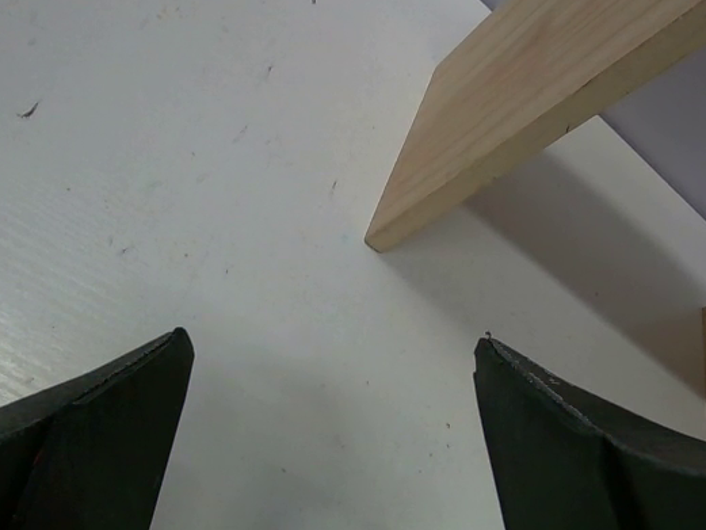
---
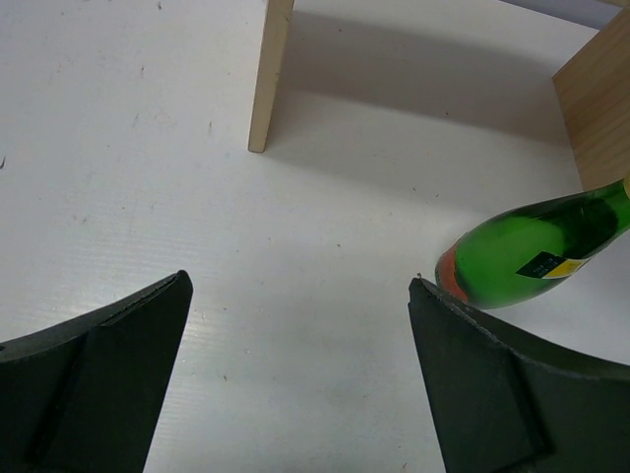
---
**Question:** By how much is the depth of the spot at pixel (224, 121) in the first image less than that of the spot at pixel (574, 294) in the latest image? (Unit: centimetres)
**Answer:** 7.6 centimeters.

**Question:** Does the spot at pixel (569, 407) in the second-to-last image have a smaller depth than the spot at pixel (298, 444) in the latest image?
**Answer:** Yes.

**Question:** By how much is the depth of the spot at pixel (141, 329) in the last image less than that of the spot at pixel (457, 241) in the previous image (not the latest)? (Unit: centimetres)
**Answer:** 27.0 centimeters.

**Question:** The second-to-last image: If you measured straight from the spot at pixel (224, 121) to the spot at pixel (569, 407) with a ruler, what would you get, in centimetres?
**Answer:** Approx. 26.6 centimeters.

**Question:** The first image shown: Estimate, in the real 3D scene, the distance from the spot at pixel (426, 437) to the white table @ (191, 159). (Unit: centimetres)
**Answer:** Approx. 20.4 centimeters.

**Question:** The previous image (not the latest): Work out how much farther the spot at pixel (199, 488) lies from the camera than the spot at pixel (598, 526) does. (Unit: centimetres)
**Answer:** Approx. 15.5 centimeters.

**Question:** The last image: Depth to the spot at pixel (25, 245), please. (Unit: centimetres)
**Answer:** Approx. 28.3 centimeters.

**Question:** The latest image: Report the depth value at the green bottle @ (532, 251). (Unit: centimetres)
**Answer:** Approx. 25.0 centimeters.

